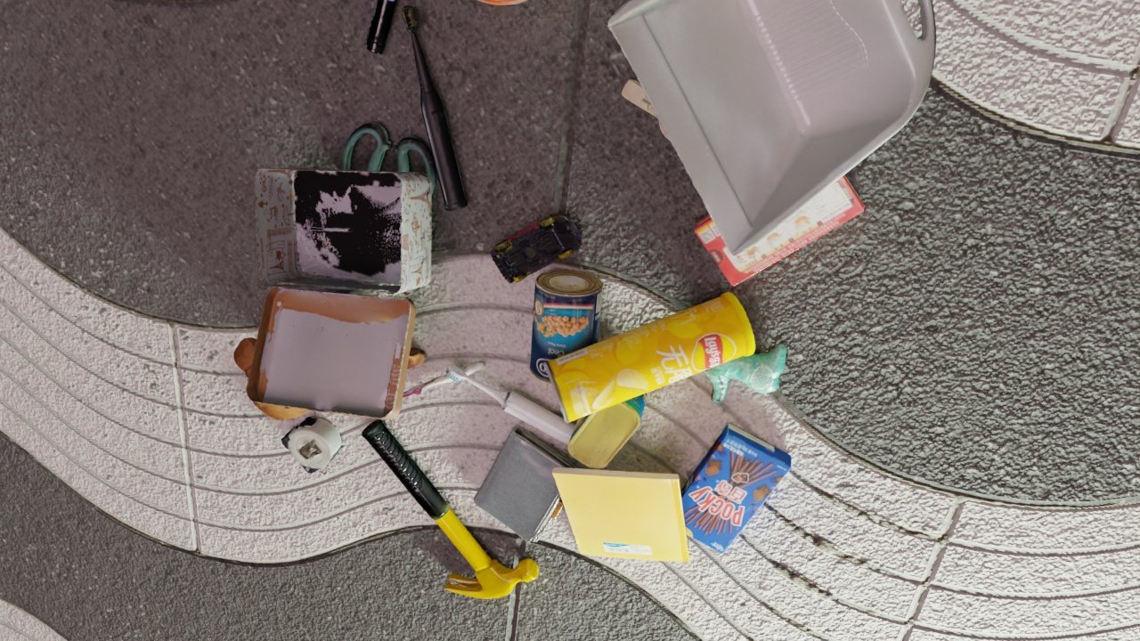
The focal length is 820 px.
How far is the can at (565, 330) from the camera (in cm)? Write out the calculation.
Edges: (557, 268), (549, 379)
Real size: about 12.4 cm
Apparent size = sqrt((557 - 549)^2 + (379 - 268)^2) = 111 px
Depth = focal length * real size / apparent size = 820 * 12.4 / 111 = 91.6 cm
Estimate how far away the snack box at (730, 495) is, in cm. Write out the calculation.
Edges: (762, 440), (693, 538)
Real size: about 14.4 cm
Apparent size = sqrt((762 - 693)^2 + (538 - 440)^2) = 120 px
Depth = focal length * real size / apparent size = 820 * 14.4 / 120 = 98.4 cm
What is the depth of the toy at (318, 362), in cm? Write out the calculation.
Edges: (234, 353), (425, 353)
Real size: about 23.0 cm
Apparent size = 425 - 234 = 191 px
Depth = focal length * real size / apparent size = 820 * 23.0 / 191 = 98.7 cm
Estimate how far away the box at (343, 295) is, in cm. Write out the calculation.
Edges: (332, 170), (332, 412)
Real size: about 26.2 cm
Apparent size = 412 - 170 = 242 px
Depth = focal length * real size / apparent size = 820 * 26.2 / 242 = 88.8 cm
